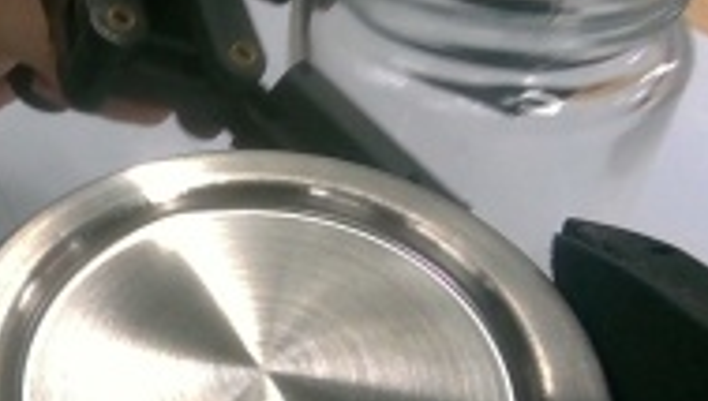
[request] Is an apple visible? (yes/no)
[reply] no
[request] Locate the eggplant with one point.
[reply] no eggplant visible
